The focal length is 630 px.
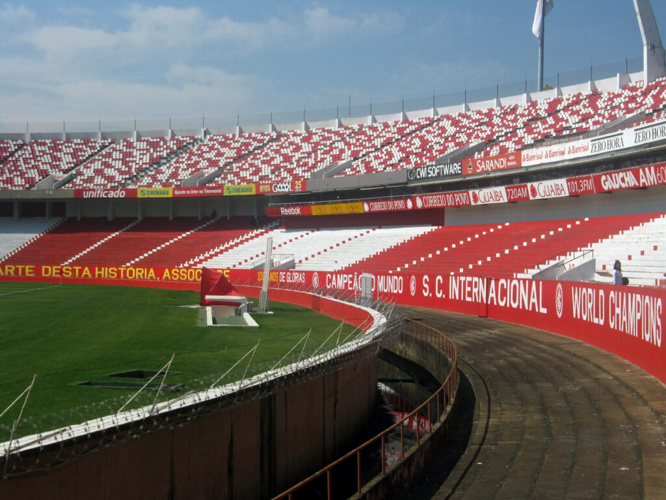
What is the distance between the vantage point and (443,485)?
938 cm

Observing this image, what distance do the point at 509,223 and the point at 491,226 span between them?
3.76 ft

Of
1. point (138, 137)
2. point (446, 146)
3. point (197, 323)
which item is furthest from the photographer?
point (138, 137)

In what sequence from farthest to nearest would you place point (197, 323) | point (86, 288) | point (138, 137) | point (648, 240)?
point (138, 137), point (86, 288), point (648, 240), point (197, 323)

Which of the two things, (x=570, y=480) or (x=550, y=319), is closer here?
(x=570, y=480)

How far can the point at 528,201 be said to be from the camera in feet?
124

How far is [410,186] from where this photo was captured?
44.4 m

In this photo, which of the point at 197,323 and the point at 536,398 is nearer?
the point at 536,398

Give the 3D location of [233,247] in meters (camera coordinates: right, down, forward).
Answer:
(-7.91, -0.23, 50.28)

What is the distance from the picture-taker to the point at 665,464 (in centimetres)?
919

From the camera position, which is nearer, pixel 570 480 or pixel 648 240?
pixel 570 480

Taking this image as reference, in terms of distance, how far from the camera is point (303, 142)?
5997cm

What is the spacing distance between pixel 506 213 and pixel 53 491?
35.6 meters

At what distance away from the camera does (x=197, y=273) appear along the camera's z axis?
43.6 m

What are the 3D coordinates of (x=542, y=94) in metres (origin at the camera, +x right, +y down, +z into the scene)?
(17.05, -12.70, 51.72)

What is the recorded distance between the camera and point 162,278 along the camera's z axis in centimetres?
4525

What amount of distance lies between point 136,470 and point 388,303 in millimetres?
15072

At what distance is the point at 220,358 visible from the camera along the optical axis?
12.8 meters

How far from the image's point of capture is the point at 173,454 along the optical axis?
802cm

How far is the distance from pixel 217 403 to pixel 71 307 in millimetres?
17341

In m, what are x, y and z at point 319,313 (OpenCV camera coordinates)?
(-0.59, 2.66, 26.61)

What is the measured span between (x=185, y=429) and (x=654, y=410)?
8.78m

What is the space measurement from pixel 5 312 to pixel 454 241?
2482 centimetres
